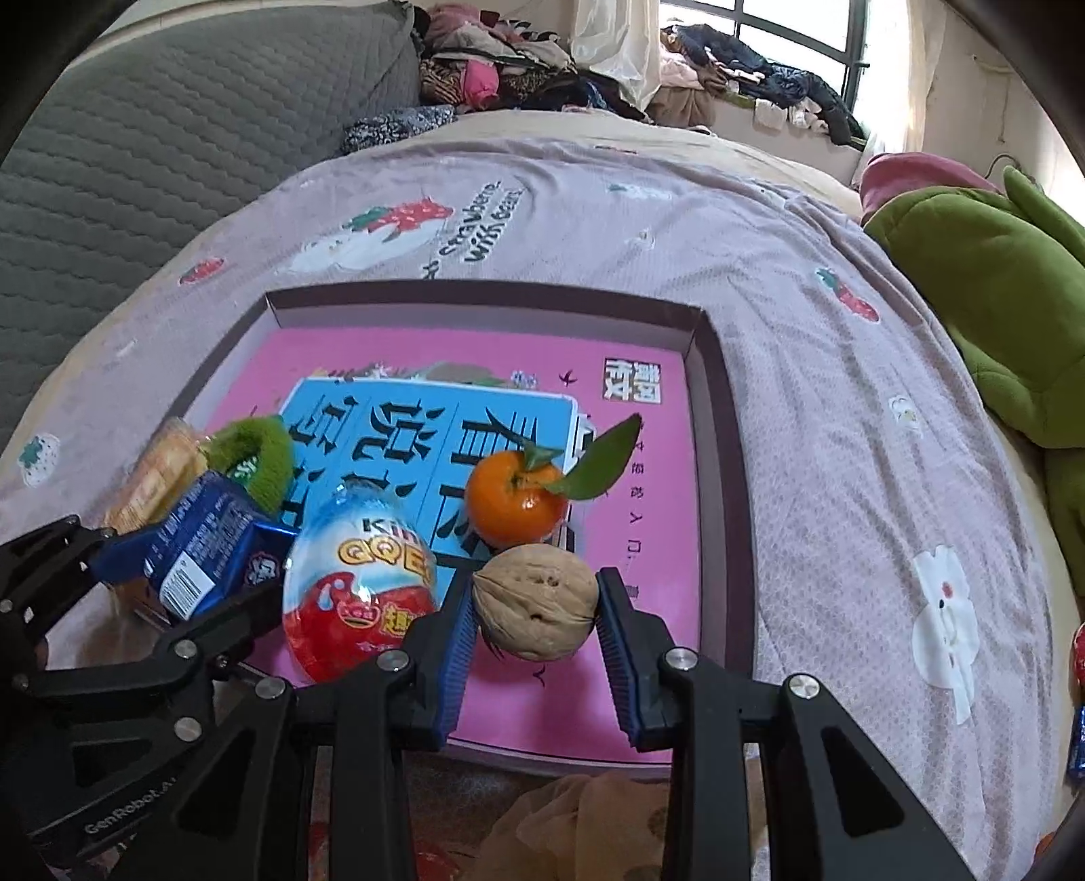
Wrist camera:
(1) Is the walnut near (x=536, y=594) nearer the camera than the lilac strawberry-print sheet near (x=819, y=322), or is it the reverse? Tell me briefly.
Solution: the walnut
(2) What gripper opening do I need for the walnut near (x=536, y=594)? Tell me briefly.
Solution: My estimate is 3.2 cm.
